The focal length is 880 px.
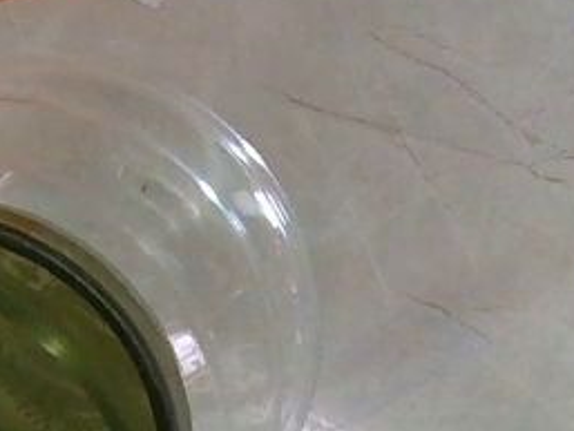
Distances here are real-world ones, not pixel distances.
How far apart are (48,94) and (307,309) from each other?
7.1 centimetres

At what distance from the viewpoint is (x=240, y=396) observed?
19.4 centimetres

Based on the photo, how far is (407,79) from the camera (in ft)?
0.58

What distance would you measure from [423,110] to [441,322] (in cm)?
4.5

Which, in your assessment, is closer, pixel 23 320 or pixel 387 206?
pixel 23 320

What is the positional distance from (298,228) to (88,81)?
54mm

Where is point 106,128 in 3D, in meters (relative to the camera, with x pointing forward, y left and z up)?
(0.183, 0.038, 0.018)

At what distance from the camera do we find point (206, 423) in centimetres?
19.6

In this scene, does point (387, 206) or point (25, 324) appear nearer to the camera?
point (25, 324)

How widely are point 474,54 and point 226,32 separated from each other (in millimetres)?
49

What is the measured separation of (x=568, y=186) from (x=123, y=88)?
93mm

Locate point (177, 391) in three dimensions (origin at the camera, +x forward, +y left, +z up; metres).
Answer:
(0.090, 0.011, -0.018)

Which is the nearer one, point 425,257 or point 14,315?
point 14,315

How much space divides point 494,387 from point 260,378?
50 millimetres

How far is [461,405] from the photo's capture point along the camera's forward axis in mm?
191

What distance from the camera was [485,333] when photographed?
0.616 feet

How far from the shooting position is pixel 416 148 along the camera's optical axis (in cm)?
18.0

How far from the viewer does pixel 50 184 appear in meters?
0.19

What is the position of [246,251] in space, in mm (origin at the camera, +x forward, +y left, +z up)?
(187, 9, -8)

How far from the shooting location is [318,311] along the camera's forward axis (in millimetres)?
189

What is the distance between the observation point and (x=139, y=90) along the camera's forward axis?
0.18 meters
